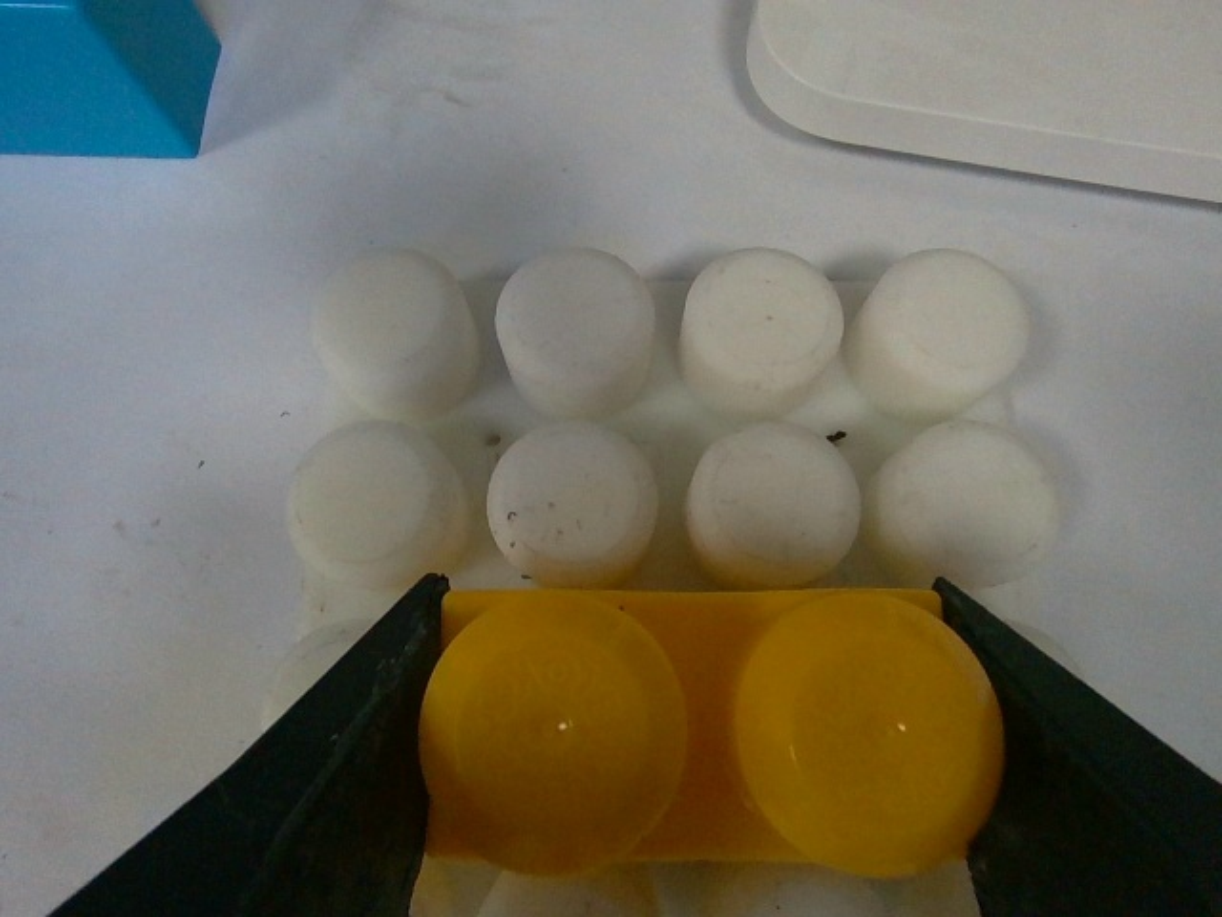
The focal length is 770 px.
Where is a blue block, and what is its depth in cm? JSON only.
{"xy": [104, 77], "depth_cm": 13.1}
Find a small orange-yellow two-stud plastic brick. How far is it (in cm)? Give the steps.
Location: (821, 725)
Endpoints: (421, 733), (1001, 733)
Size in pixels = 1001 - 421 = 580 px
Actual size ≈ 5.5 cm
Depth = focal length × actual size / size in pixels = 770 × 5.5 / 580 = 7.3 cm
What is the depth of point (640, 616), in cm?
8.7
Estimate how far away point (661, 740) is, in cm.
7.1
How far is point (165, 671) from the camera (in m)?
0.12
